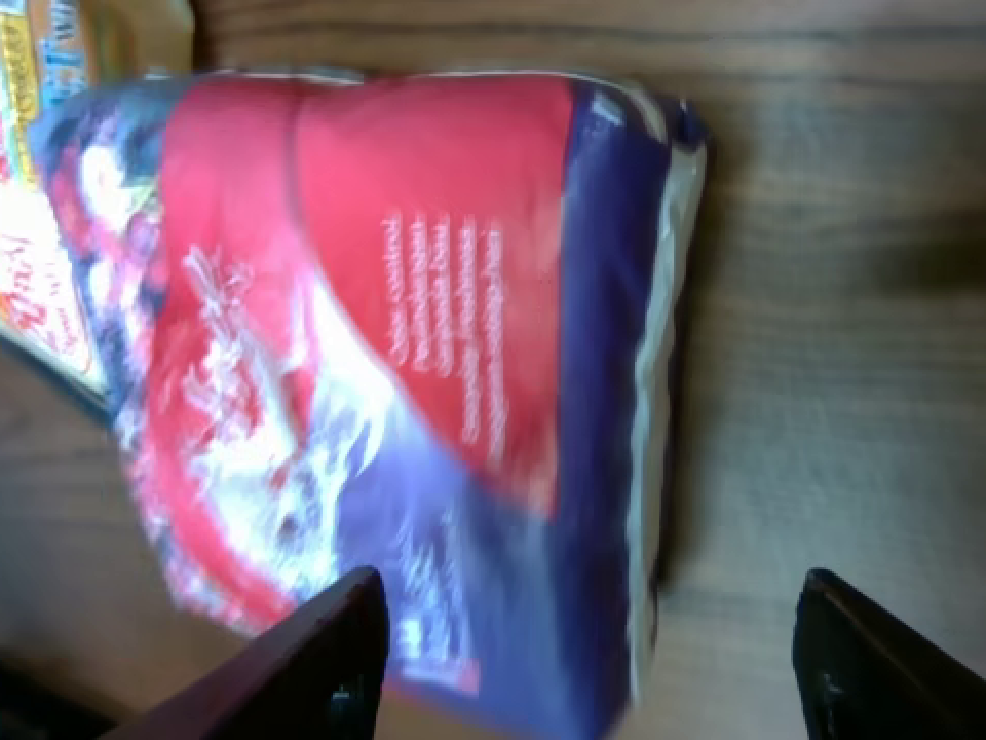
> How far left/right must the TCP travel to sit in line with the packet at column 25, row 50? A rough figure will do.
Left: 12 centimetres
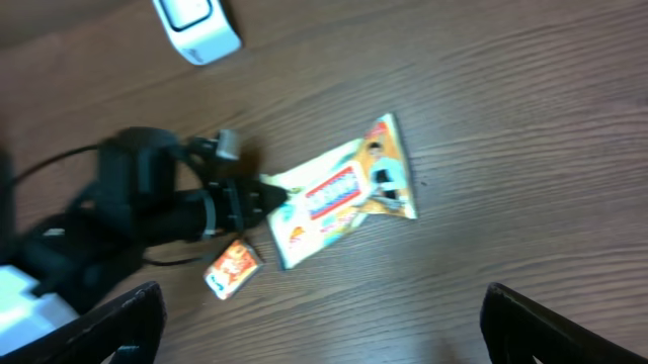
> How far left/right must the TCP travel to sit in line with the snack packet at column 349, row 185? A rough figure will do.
Right: 4 centimetres
